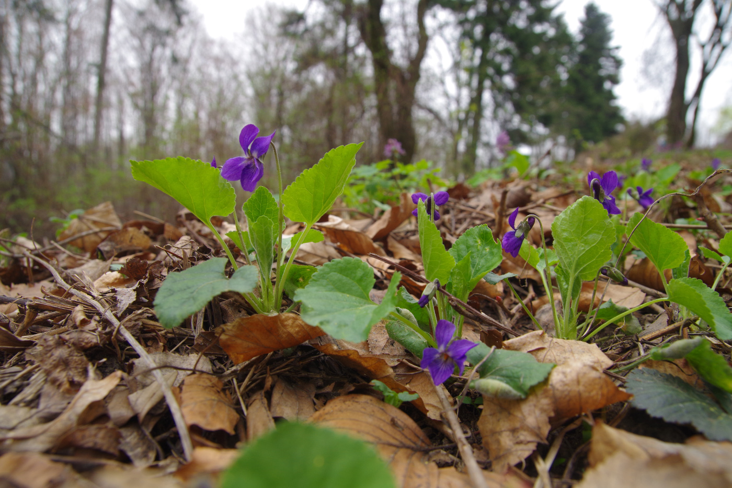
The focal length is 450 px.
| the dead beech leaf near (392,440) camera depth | 193 mm |
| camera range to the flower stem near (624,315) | 233 mm |
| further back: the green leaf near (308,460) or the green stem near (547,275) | the green stem |
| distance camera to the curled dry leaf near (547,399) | 192 mm |
